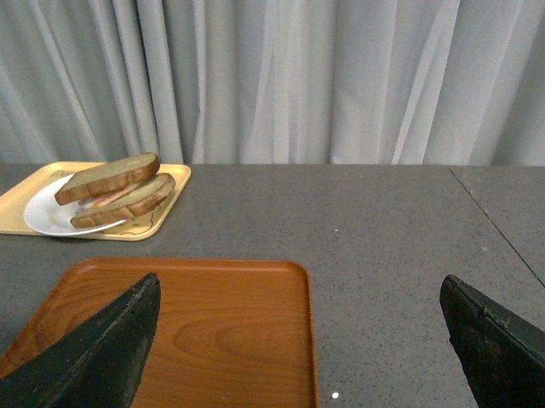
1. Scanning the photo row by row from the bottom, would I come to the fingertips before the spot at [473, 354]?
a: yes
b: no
b
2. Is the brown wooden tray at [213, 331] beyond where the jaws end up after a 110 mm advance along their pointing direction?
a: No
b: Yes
b
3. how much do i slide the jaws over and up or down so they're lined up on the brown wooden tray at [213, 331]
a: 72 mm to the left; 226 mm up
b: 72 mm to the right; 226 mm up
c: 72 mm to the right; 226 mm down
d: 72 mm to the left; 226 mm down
d
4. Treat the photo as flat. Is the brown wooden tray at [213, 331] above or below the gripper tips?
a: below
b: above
a
